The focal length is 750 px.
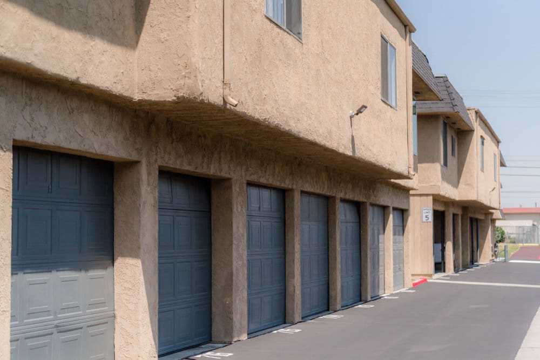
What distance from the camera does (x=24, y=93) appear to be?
700 centimetres

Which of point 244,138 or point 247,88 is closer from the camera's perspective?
point 247,88

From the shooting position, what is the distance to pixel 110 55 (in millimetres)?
7918

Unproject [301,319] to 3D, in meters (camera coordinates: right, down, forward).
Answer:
(0.62, 2.72, 14.58)

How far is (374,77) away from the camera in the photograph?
15.3 meters

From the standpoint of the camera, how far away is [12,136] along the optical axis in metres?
6.84

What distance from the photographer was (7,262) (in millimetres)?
6715

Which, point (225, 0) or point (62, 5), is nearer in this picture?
point (62, 5)

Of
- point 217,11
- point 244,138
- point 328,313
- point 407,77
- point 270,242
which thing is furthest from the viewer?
point 407,77

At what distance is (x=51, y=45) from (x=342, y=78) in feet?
23.1

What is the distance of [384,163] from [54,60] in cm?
990

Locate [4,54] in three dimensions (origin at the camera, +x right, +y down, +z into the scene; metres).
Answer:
(-2.28, -1.08, 6.39)

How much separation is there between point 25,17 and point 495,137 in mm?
39053

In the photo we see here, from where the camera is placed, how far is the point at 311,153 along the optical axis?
12969mm

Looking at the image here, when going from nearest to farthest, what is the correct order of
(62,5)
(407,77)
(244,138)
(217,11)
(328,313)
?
(62,5) < (217,11) < (244,138) < (328,313) < (407,77)

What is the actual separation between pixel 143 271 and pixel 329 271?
27.1 ft

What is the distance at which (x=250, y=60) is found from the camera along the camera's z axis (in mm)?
9453

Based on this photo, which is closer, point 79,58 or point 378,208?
point 79,58

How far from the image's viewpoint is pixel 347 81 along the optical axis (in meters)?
13.5

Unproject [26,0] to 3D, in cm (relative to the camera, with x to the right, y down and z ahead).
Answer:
(-219, -162, 672)

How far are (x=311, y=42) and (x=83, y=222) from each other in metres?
5.07

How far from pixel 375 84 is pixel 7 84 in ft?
32.1

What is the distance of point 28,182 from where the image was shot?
24.5ft
